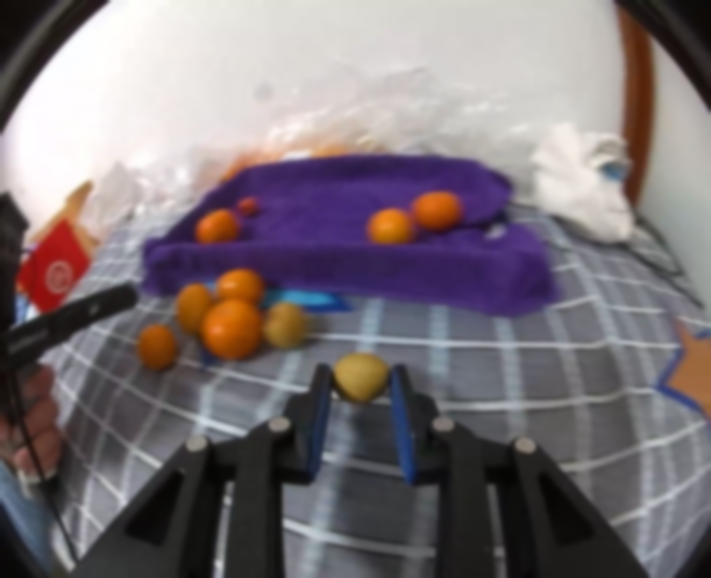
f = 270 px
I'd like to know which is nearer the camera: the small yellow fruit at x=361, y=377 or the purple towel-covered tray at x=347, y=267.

the small yellow fruit

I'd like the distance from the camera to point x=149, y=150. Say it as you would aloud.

forty-six centimetres

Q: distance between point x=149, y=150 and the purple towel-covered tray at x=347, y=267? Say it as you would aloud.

seventy centimetres

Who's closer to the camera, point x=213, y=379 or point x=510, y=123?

point x=213, y=379

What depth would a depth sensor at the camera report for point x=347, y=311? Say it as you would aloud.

eighteen centimetres

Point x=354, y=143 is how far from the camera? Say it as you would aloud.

thirty-eight centimetres

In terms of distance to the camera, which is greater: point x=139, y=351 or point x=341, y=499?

point x=139, y=351

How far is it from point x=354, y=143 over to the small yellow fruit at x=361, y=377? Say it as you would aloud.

thirty-nine centimetres

